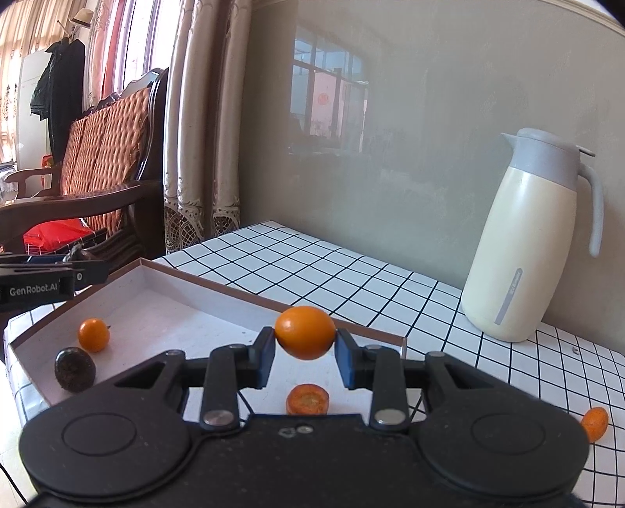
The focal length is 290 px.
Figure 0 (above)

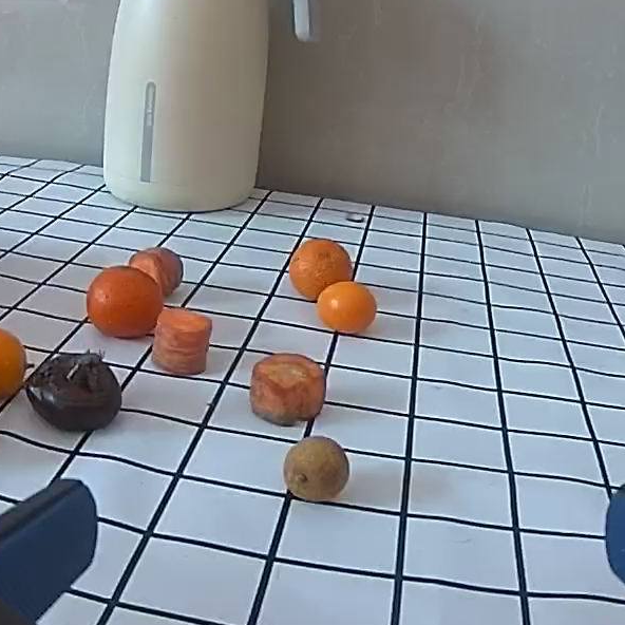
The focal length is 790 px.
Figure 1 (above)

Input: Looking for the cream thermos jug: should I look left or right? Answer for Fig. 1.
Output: Left.
